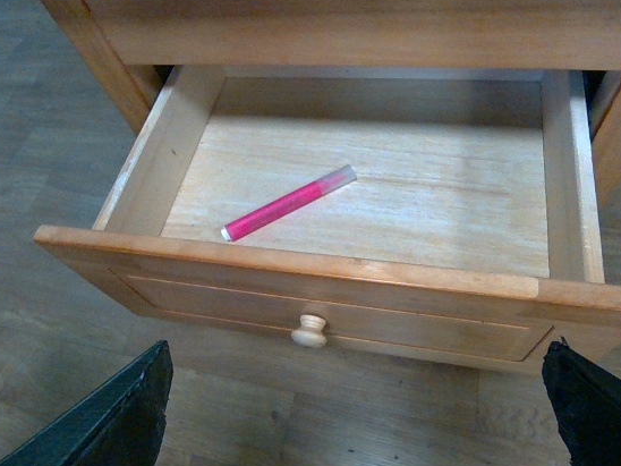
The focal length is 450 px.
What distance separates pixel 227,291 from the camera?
30.7cm
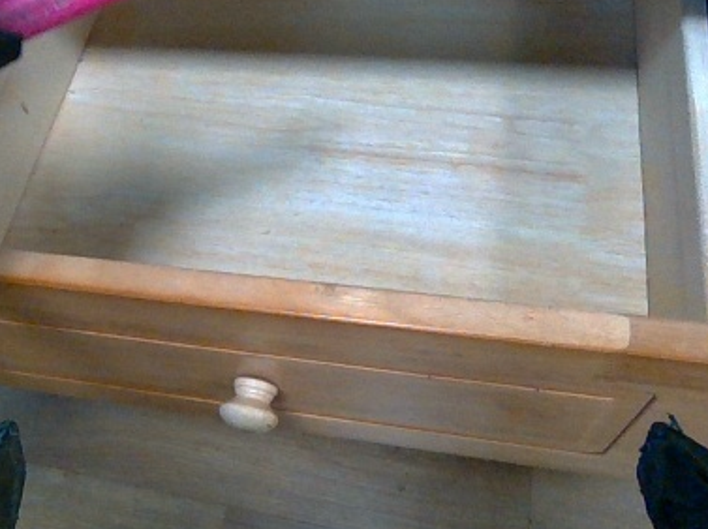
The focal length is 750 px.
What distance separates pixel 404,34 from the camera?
45.1cm
